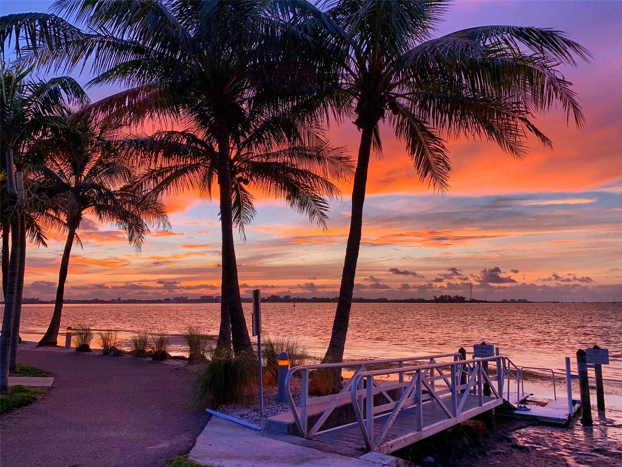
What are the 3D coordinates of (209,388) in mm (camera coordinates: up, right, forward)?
(-2959, -1930, 9781)

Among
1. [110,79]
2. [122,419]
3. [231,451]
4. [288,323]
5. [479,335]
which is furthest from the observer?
[288,323]

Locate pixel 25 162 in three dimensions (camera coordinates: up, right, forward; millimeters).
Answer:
(1652, -6674, 12016)

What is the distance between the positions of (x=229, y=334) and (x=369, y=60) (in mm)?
10919

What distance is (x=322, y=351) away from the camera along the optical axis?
104ft

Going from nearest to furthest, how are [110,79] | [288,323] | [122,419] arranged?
[122,419]
[110,79]
[288,323]

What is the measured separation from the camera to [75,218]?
73.5 feet

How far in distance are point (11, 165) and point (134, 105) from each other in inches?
144

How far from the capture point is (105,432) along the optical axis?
7.95 metres

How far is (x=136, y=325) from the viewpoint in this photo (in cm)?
7162

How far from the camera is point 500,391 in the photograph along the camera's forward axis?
12211 millimetres

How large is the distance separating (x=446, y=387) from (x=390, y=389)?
776cm

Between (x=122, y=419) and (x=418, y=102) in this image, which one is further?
(x=418, y=102)

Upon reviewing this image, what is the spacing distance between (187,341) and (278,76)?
10.4 m

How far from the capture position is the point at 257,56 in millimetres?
11719

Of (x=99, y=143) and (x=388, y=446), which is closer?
(x=388, y=446)

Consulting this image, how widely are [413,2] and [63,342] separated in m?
31.4

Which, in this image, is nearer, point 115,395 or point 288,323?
point 115,395

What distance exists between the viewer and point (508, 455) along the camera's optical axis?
394 inches

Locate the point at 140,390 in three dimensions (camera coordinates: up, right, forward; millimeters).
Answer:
(-3616, -3911, 11805)

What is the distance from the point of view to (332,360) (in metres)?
12.1

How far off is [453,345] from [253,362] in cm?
3273

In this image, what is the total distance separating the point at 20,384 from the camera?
1177 cm
